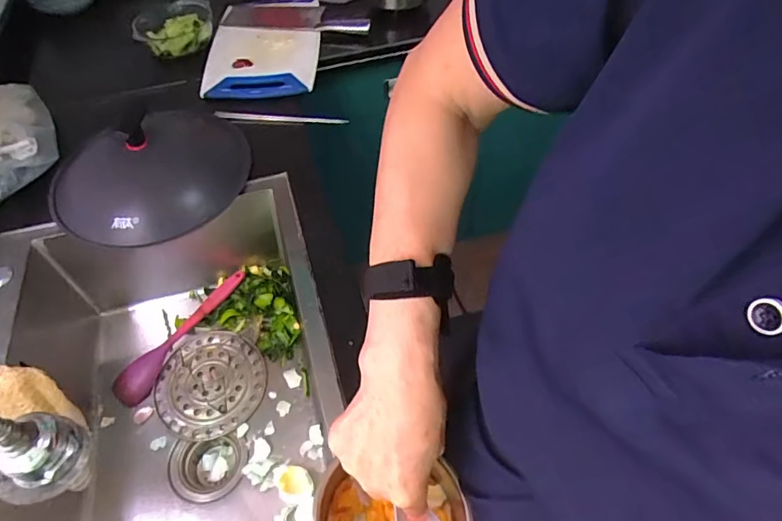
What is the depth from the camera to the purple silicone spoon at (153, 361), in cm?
75.2
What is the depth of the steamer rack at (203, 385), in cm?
71.4
